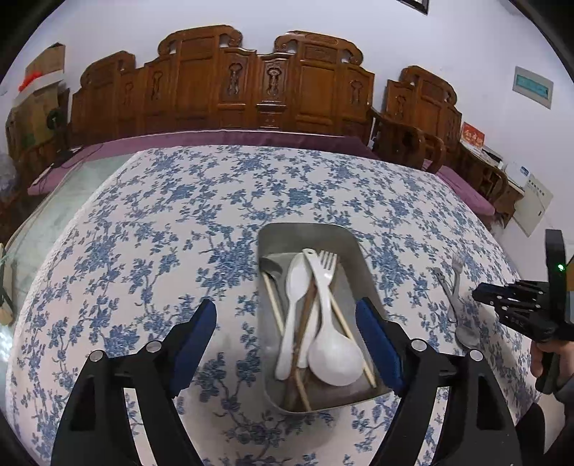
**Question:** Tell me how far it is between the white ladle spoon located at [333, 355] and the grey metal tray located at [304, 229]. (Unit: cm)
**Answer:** around 15.5 centimetres

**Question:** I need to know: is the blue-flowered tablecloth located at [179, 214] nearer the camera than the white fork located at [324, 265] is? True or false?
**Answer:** false

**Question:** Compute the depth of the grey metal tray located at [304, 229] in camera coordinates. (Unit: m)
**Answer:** around 0.279 metres

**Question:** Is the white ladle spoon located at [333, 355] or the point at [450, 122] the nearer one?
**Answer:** the white ladle spoon located at [333, 355]

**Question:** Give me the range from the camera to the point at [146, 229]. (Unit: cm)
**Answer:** around 30.4 centimetres

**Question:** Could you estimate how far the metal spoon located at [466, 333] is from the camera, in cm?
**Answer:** around 22.5 centimetres

